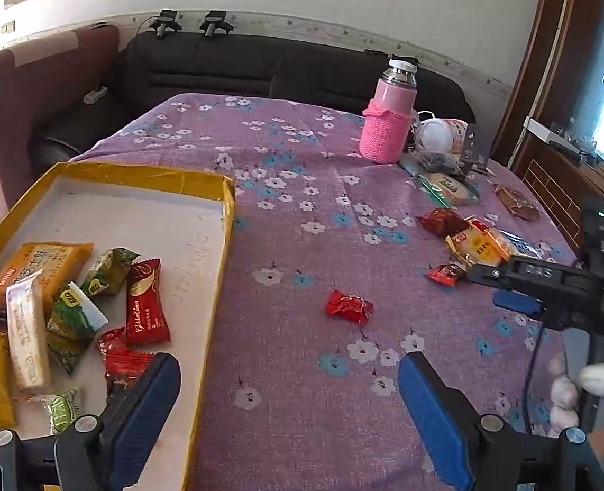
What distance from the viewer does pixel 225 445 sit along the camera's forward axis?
174mm

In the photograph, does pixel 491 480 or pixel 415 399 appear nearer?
pixel 491 480

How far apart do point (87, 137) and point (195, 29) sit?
836 millimetres

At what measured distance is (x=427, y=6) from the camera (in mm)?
1324

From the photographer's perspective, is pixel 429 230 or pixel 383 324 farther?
pixel 429 230

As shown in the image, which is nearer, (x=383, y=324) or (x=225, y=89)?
(x=383, y=324)

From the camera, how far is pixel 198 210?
34.7cm

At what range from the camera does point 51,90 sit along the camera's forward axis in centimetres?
98.9

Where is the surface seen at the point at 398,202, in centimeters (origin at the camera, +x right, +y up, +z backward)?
(13.7, 6.2, -44.7)

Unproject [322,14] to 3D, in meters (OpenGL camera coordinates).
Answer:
(0.121, 1.218, -1.401)

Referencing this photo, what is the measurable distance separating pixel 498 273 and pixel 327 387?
0.566 ft

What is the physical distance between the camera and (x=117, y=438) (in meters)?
0.062

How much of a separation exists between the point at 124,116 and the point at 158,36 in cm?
45.5

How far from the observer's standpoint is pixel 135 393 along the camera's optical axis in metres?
0.080

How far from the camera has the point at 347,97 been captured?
1452 millimetres

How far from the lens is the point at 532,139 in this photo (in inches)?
47.29

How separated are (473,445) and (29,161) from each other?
5.207 feet
